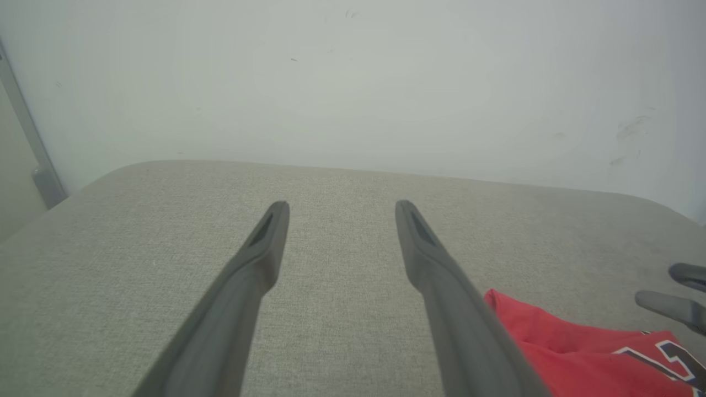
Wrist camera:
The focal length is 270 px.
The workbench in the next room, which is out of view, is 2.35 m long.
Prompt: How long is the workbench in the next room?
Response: The workbench in the next room is 2.35 m long.

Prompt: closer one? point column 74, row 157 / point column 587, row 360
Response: point column 587, row 360

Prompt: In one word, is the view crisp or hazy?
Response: Hazy

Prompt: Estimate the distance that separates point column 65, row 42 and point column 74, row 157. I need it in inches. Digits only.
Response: 11.2

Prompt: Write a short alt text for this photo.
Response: A gripper's two grey fingers reach over a grey-beige surface, with a red piece of fabric at the lower right.

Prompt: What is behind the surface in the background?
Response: A plain, pale wall with some marks

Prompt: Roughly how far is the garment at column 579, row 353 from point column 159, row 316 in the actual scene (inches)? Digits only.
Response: 12.9

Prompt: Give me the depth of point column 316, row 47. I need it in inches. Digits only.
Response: 21.6

